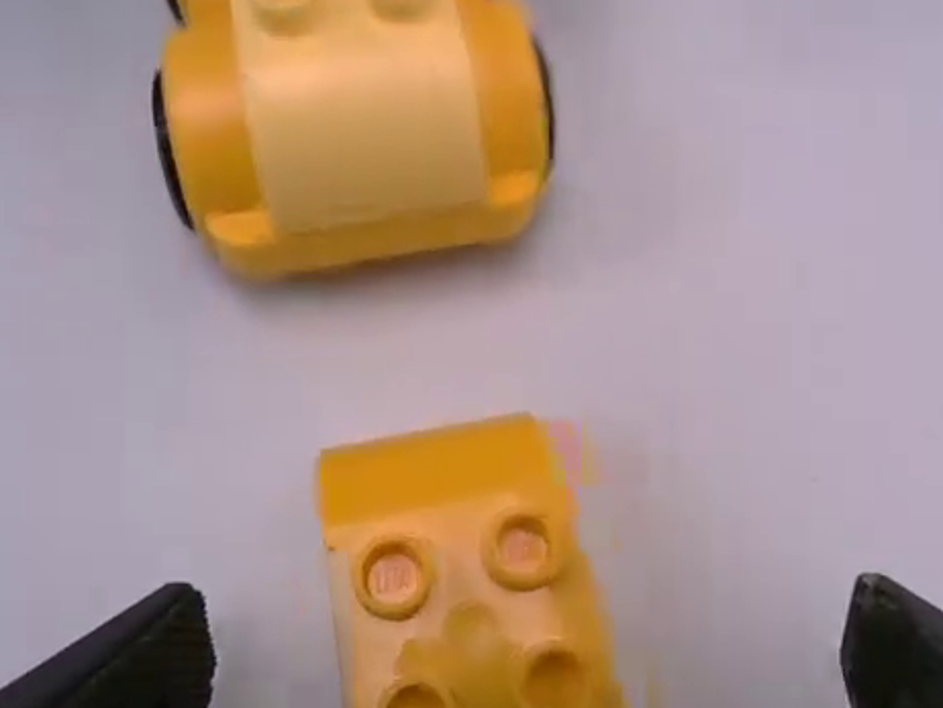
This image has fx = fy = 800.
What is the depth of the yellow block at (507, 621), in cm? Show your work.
Real span ≈ 3.1 cm
Edge pixels: (340, 643), (602, 610)
Apparent span = √((602 - 340)² + (643 - 610)²) = 264 px
Distance = focal length · real span / apparent span = 800 · 3.1 / 264 = 9.4 cm
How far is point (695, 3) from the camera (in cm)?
17.8
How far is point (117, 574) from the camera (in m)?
0.115
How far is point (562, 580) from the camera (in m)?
0.097
